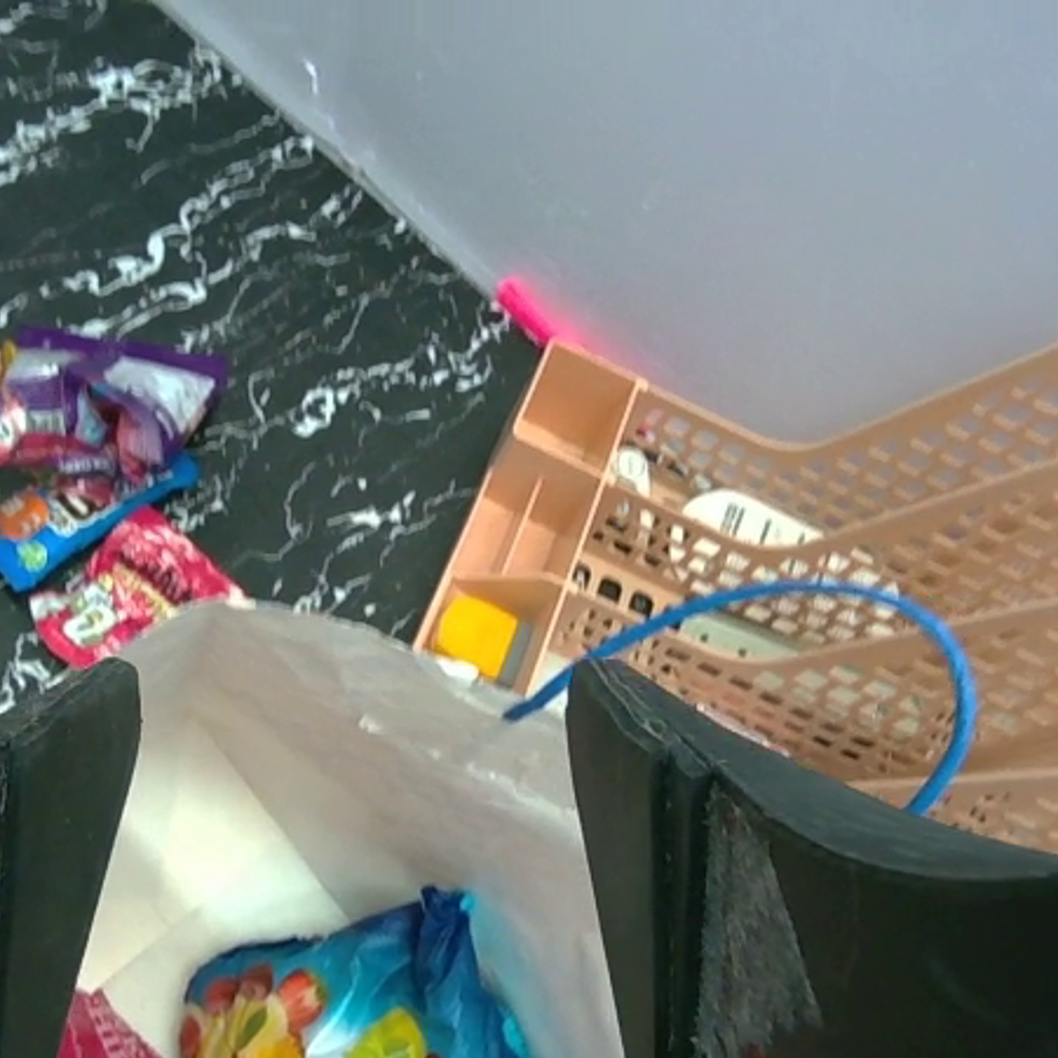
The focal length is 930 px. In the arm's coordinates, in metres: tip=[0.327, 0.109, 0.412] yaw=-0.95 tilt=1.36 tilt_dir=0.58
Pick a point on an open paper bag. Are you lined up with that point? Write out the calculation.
Open paper bag: at (238, 796)
Going straight down, the gripper lands at: (232, 931)
Error right in the image ≈ -0.002 m
Error up in the image ≈ 0.069 m
Image right, in the arm's axes = (cos(yaw), sin(yaw)) = (cos(-0.95), sin(-0.95)) = (0.582, -0.813)
Image up, in the arm's axes = (-sin(yaw), cos(yaw)) = (0.813, 0.582)
Move = error right × image right + error up × image up = -0.002 × (0.582, -0.813) + 0.069 × (0.813, 0.582) = (0.055, 0.042) m
Goal = tip + move = (0.327, 0.109) + (0.055, 0.042) = (0.382, 0.151) m
Distance to move = √(0.055² + 0.042²) = 0.069 m
Lined up (within 0.02 m)? 0.069 ≥ 0.02, so no
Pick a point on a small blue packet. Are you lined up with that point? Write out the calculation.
Small blue packet: at (64, 521)
Going straight down, the gripper lands at: (232, 931)
Error right in the image ≈ -0.113 m
Error up in the image ≈ 0.221 m
Image right, in the arm's axes = (cos(yaw), sin(yaw)) = (cos(-0.95), sin(-0.95)) = (0.582, -0.813)
Image up, in the arm's axes = (-sin(yaw), cos(yaw)) = (0.813, 0.582)
Move = error right × image right + error up × image up = -0.113 × (0.582, -0.813) + 0.221 × (0.813, 0.582) = (0.114, 0.220) m
Goal = tip + move = (0.327, 0.109) + (0.114, 0.220) = (0.441, 0.329) m
Distance to move = √(0.114² + 0.220²) = 0.248 m
Lined up (within 0.02 m)? 0.248 ≥ 0.02, so no
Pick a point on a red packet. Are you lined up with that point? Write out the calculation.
Red packet: at (127, 585)
Going straight down, the gripper lands at: (232, 931)
Error right in the image ≈ -0.075 m
Error up in the image ≈ 0.190 m
Image right, in the arm's axes = (cos(yaw), sin(yaw)) = (cos(-0.95), sin(-0.95)) = (0.582, -0.813)
Image up, in the arm's axes = (-sin(yaw), cos(yaw)) = (0.813, 0.582)
Move = error right × image right + error up × image up = -0.075 × (0.582, -0.813) + 0.190 × (0.813, 0.582) = (0.111, 0.172) m
Goal = tip + move = (0.327, 0.109) + (0.111, 0.172) = (0.438, 0.281) m
Distance to move = √(0.111² + 0.172²) = 0.205 m
Lined up (within 0.02 m)? 0.205 ≥ 0.02, so no
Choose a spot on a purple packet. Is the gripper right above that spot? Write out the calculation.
Purple packet: at (104, 390)
Going straight down, the gripper lands at: (232, 931)
Error right in the image ≈ -0.094 m
Error up in the image ≈ 0.275 m
Image right, in the arm's axes = (cos(yaw), sin(yaw)) = (cos(-0.95), sin(-0.95)) = (0.582, -0.813)
Image up, in the arm's axes = (-sin(yaw), cos(yaw)) = (0.813, 0.582)
Move = error right × image right + error up × image up = -0.094 × (0.582, -0.813) + 0.275 × (0.813, 0.582) = (0.169, 0.236) m
Goal = tip + move = (0.327, 0.109) + (0.169, 0.236) = (0.496, 0.345) m
Distance to move = √(0.169² + 0.236²) = 0.290 m
Lined up (within 0.02 m)? 0.290 ≥ 0.02, so no
